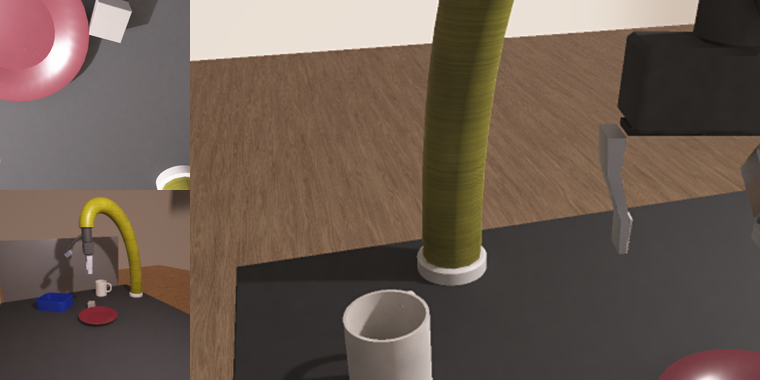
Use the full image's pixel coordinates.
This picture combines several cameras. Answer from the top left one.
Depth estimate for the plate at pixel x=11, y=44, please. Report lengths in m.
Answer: 0.330m
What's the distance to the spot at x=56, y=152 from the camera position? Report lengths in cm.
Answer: 45.2cm
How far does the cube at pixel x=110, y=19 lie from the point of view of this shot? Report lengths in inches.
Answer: 10.9in
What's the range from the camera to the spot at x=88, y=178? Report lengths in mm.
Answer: 496mm
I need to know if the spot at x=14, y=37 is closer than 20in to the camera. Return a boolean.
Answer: True
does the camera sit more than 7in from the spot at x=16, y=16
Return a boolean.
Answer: True
